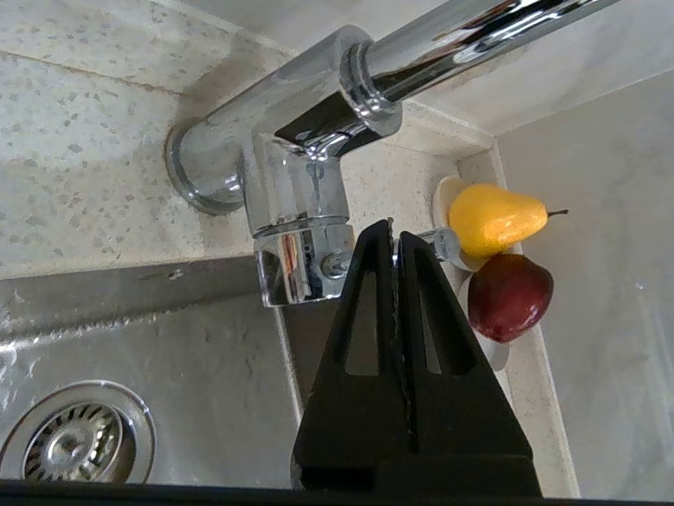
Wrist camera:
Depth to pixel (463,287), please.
17.9 in
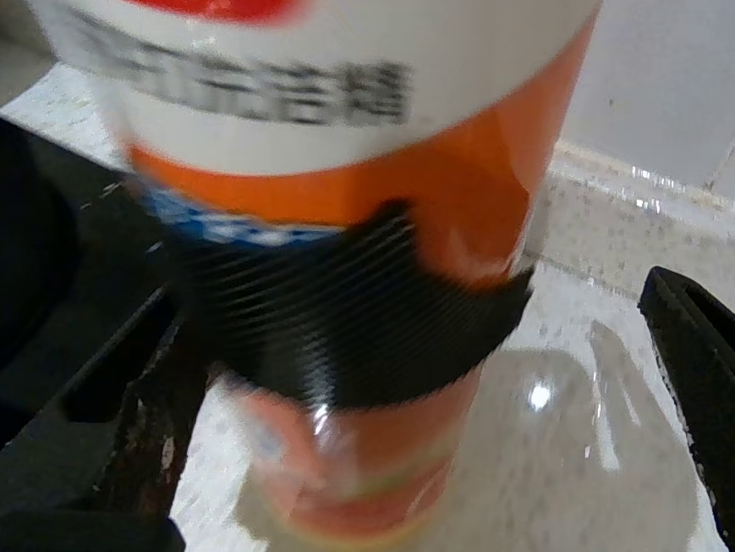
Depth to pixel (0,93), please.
11.2 in
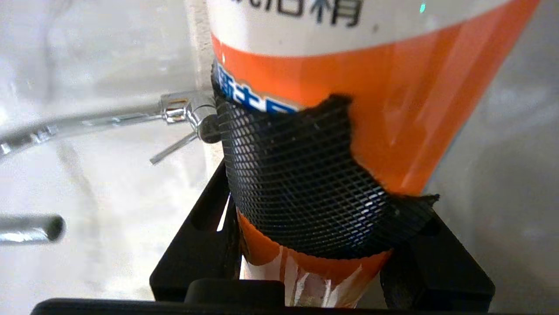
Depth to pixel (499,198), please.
13.1 in
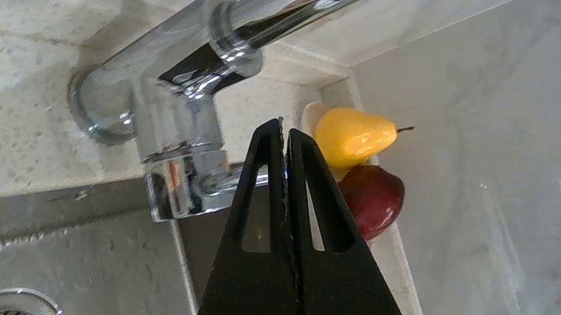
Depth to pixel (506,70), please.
18.3 in
